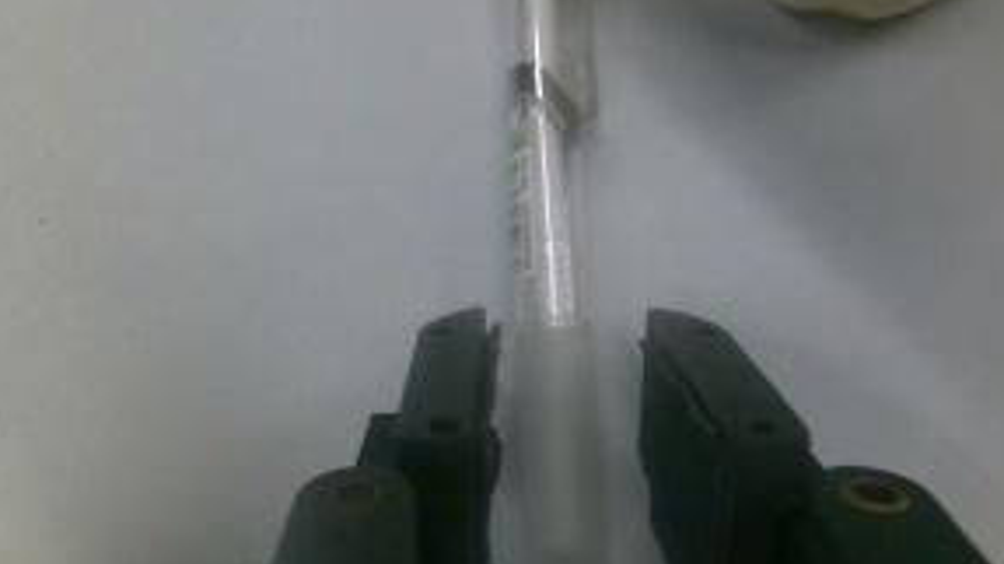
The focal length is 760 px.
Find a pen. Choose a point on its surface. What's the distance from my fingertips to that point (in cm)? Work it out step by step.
Where the fingertips would meet: pixel (559, 369), depth ~ 11.2 cm
Pen: pixel (554, 460), depth ~ 10.6 cm
Forward = object depth - fingertip depth = 10.6 - 11.2 = -0.6 cm
Right of the fingertips ~ -0.1 cm
Down from the fingertips ~ 1.2 cm
Total distance = sqrt(forward**2 + right**2 + down**2) = sqrt((-0.6)**2 + (-0.1)**2 + 1.2**2) = 1.3 cm
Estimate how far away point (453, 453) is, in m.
0.07
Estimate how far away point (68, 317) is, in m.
0.12
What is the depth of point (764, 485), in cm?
7.0
